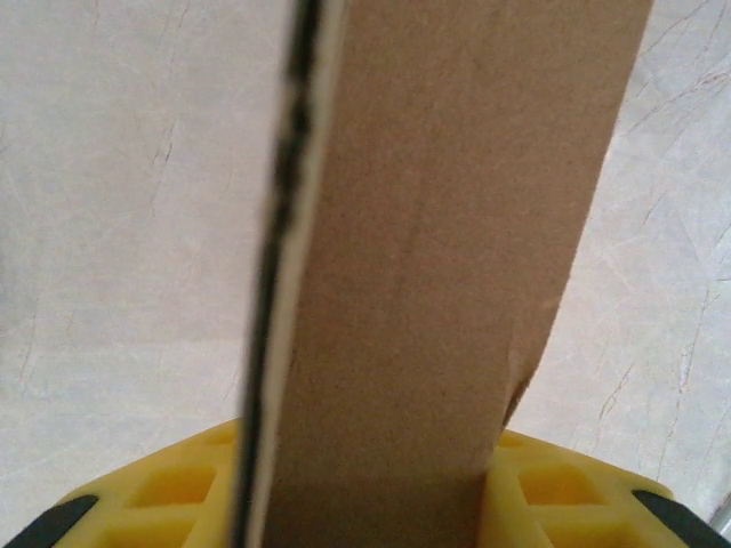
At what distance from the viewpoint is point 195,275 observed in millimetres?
198

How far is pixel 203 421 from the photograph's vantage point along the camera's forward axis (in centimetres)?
21.0

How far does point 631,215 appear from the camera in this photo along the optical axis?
20.6 cm

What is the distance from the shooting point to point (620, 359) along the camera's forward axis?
0.219m

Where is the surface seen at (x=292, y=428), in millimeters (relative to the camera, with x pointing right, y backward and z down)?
(-9, -63, 21)

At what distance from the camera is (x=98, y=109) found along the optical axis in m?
0.182

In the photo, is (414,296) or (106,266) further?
(106,266)

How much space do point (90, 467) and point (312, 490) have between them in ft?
0.650

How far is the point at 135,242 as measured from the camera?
0.193 m

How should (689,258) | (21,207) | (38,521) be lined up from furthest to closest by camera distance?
(689,258) → (21,207) → (38,521)

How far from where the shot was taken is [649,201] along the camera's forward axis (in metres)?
0.205

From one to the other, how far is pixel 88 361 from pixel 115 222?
0.065 meters

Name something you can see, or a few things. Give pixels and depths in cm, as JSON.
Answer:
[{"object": "cardboard panel", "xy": [433, 285], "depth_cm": 5.9}]

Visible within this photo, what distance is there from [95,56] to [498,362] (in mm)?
198

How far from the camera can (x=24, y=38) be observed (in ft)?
0.577

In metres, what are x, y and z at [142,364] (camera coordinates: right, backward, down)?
(-0.099, -0.203, 0.041)

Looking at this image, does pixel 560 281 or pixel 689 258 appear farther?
pixel 689 258
